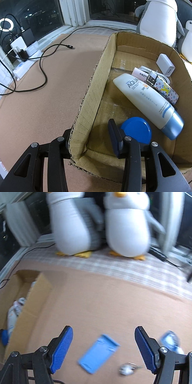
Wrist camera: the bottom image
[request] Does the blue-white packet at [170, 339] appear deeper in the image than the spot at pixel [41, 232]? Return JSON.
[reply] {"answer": false}
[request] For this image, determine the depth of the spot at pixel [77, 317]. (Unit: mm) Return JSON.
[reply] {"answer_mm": 228}
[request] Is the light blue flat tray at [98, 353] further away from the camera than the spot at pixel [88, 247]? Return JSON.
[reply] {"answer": false}
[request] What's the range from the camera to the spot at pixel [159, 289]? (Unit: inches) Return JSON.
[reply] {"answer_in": 8.8}
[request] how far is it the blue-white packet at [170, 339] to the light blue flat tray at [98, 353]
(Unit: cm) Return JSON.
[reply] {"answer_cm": 13.6}
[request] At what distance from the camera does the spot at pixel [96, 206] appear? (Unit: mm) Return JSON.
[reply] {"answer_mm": 243}
